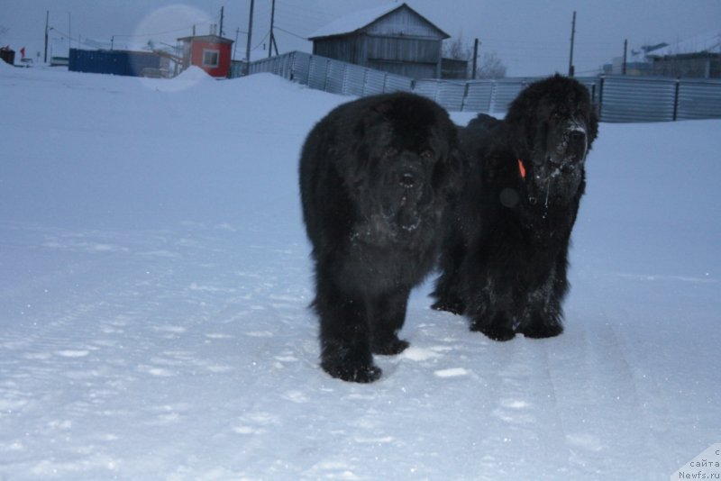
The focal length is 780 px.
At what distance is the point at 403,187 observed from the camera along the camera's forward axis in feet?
12.9

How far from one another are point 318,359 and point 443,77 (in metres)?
46.5

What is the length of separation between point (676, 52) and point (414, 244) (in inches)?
2236

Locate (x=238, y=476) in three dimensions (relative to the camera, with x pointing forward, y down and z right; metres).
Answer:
(2.73, 0.83, -0.43)

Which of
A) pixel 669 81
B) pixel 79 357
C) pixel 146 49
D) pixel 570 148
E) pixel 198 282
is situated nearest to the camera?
pixel 79 357

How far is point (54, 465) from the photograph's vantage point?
2.70 metres

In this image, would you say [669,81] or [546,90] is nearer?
[546,90]

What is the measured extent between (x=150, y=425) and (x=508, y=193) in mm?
2802

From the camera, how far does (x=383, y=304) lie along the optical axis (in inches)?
176

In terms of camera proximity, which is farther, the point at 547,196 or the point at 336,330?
the point at 547,196

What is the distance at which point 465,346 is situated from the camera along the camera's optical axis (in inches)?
188

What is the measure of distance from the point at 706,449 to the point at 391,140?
2.00 metres

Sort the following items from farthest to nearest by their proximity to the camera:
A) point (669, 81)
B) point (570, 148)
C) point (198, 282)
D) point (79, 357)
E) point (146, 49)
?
point (146, 49) > point (669, 81) > point (198, 282) > point (570, 148) > point (79, 357)

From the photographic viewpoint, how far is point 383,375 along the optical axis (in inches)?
161

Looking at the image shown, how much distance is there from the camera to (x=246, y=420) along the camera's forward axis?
3.25 m

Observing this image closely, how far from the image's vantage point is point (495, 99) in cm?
2678

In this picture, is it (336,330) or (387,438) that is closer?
(387,438)

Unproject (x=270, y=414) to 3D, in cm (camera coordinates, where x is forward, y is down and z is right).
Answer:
(333, 74, -38)

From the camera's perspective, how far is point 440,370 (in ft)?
13.8

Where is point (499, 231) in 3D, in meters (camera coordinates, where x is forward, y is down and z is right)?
(4.98, -0.05, 0.89)

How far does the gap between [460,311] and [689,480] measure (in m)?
2.87

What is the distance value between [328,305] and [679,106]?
22.2m

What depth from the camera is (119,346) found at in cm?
409
